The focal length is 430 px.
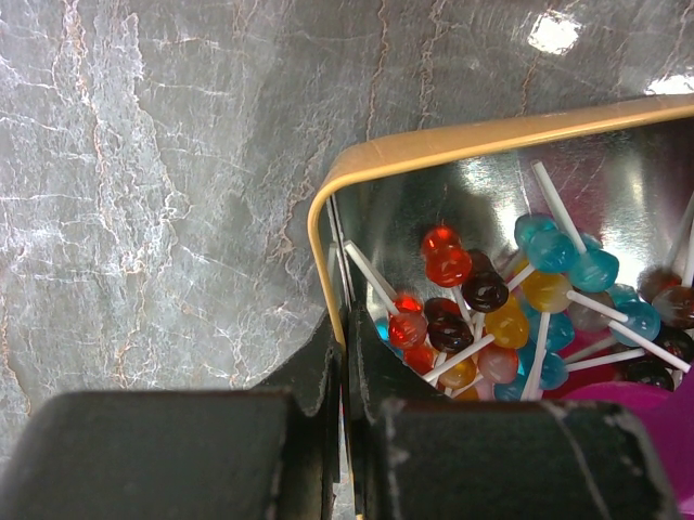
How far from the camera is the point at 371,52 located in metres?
0.13

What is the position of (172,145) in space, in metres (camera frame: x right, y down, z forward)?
(-0.066, -0.043, 0.155)

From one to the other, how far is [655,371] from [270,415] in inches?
5.91

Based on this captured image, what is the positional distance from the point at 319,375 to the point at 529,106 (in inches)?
4.14

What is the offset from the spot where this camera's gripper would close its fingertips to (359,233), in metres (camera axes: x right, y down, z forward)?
(0.004, -0.029, 0.005)

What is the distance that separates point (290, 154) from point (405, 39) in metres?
0.05

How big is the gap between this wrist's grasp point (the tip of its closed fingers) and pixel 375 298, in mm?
14

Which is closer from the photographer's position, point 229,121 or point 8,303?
point 229,121

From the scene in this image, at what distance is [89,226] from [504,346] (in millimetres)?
168

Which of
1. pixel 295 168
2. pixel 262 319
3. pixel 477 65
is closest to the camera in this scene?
pixel 477 65

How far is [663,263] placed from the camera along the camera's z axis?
14.3 cm

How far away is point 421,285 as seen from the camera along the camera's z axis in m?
0.16

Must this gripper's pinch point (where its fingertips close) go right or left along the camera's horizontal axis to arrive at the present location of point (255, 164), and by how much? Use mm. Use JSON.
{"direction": "left", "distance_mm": 34}

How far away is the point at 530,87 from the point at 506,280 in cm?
6.3

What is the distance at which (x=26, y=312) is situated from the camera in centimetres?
19.5

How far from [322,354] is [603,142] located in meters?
0.11

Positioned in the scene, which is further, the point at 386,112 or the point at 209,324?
the point at 209,324

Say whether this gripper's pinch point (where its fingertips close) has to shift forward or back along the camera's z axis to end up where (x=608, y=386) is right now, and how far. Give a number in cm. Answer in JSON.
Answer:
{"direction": "back", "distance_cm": 2.1}

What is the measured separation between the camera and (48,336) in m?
0.20

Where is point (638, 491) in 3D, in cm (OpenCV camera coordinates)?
(2.0, 1.6, 2.9)

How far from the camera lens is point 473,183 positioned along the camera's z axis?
142 millimetres

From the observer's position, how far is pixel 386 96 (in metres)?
0.14

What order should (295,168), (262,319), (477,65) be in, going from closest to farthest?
(477,65), (295,168), (262,319)

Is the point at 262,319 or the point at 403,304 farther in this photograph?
the point at 262,319

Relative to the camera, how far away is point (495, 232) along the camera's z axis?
5.80 inches

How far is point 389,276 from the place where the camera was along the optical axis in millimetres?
158

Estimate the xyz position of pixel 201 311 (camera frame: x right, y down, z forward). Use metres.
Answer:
(-0.064, 0.021, 0.179)
